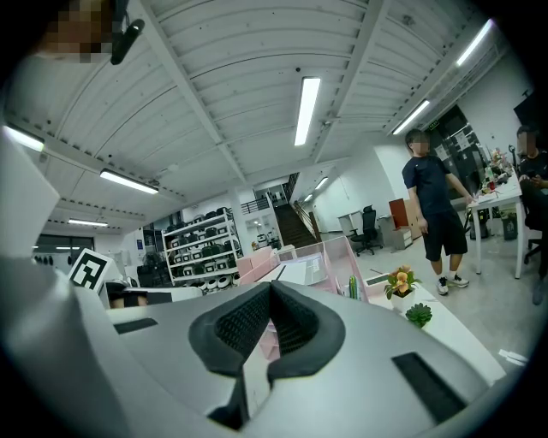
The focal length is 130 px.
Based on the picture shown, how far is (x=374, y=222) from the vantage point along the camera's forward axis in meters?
2.552

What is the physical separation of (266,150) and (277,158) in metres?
0.499

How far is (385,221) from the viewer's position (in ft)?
7.963

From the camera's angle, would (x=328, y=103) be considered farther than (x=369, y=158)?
No

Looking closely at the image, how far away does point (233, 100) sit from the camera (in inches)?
52.38

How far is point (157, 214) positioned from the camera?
341.9cm

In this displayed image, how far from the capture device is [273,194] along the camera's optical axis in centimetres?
545.0

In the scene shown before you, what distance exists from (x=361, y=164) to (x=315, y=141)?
147.2cm

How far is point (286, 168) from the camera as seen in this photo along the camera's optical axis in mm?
3389

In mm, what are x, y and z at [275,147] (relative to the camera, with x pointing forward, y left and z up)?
(2629, -58, 1510)

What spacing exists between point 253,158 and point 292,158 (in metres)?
1.066

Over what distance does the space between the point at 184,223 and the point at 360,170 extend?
4.980m

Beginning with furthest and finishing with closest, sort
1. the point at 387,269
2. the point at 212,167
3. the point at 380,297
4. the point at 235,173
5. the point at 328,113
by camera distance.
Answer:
the point at 235,173 → the point at 212,167 → the point at 328,113 → the point at 387,269 → the point at 380,297

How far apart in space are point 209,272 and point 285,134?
352.2cm

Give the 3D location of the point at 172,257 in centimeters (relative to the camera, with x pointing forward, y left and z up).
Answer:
(297.9, 277.9, -115.4)

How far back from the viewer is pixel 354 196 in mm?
3568

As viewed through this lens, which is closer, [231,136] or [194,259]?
[231,136]

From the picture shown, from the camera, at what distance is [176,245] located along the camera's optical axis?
9.739ft

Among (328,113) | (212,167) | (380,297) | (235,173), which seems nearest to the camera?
(380,297)

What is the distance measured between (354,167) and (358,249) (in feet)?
7.517

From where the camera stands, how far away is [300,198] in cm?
537.4

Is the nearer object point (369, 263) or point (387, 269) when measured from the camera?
point (387, 269)

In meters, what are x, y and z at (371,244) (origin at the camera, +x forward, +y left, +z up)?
(2.727, -2.451, -0.692)
